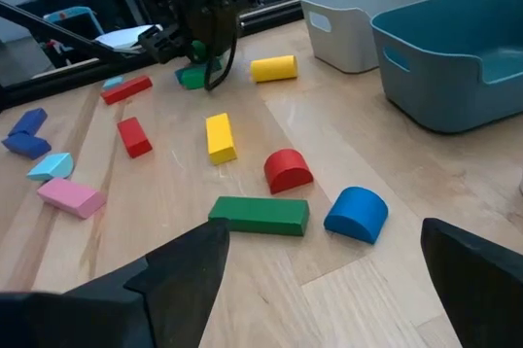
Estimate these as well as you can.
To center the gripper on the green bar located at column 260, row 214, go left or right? Left
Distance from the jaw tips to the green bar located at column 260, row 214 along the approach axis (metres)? 0.110 m
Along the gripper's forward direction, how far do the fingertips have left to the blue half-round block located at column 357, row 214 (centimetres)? 8.8 cm
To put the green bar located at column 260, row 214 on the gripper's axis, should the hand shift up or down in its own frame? Down
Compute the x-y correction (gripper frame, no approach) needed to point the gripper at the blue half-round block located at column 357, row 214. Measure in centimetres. 3.0 cm right / 4.1 cm down
